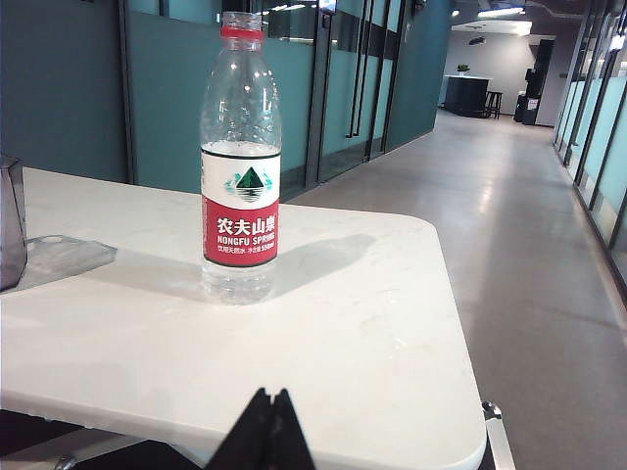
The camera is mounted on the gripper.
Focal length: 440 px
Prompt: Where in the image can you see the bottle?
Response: x=240, y=165

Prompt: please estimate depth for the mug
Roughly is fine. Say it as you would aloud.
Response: Mug not found

